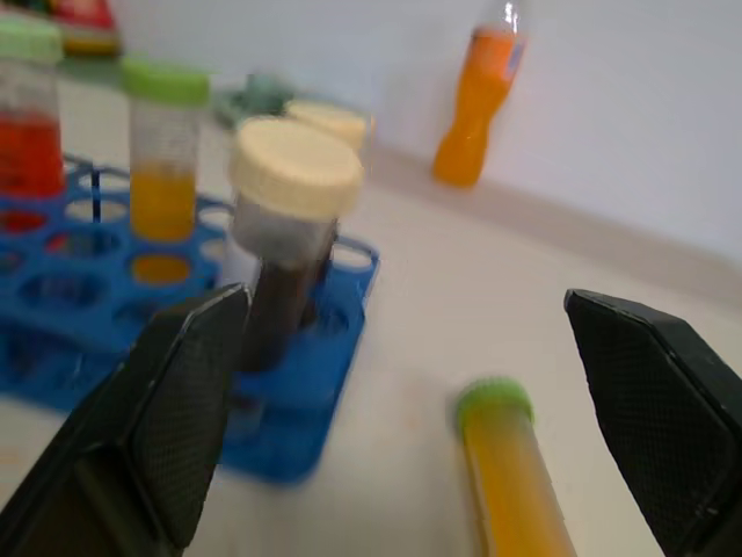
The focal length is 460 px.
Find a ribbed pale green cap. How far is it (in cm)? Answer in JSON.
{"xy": [158, 81], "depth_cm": 17.5}
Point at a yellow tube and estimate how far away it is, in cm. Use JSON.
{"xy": [518, 515], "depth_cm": 15.9}
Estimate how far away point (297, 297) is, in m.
0.15
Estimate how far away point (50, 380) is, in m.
0.17
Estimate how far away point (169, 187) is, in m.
0.20
